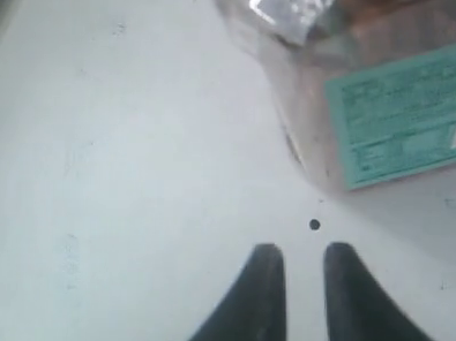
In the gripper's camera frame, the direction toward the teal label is up.
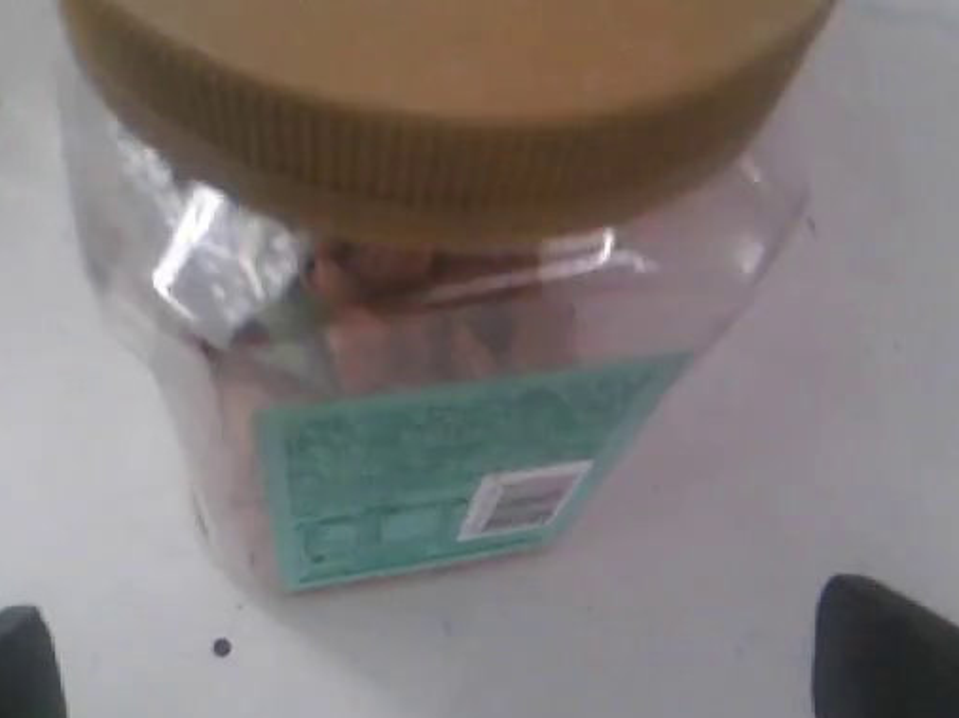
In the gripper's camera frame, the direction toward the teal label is up.
